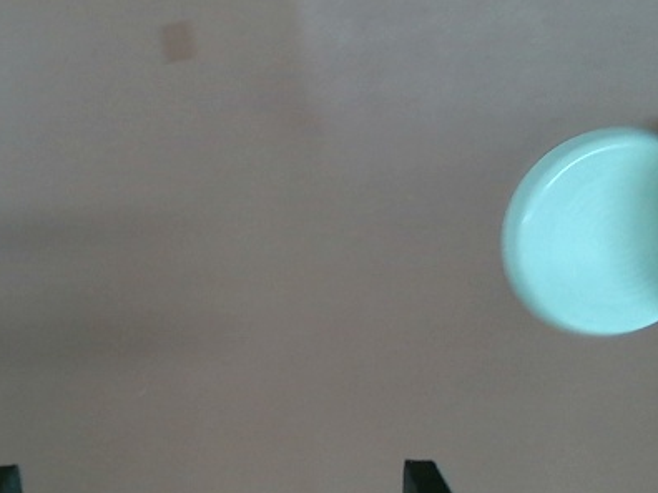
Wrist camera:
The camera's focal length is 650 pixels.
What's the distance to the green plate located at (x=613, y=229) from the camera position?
It's 56.4 cm away.
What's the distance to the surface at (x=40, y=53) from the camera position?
It's 49.5 cm away.
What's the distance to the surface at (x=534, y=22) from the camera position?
It's 53.7 cm away.
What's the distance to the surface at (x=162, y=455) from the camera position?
It's 57.9 cm away.
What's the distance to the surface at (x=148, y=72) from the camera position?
It's 50.9 cm away.
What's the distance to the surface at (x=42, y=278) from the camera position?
It's 53.3 cm away.
